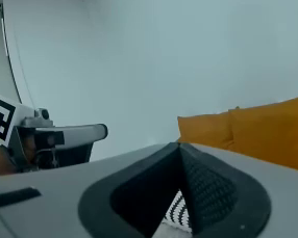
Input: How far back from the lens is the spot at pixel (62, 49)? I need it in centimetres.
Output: Maybe 158.1 cm.
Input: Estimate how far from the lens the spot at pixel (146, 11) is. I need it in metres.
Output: Depth: 1.133 m.
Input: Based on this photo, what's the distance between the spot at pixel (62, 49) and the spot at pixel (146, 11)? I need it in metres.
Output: roughly 1.069 m
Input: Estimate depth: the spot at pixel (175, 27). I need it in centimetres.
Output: The spot at pixel (175, 27) sits about 101.0 cm away.
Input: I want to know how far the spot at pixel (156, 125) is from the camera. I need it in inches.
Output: Roughly 68.7 in.
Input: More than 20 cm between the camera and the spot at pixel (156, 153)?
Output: no
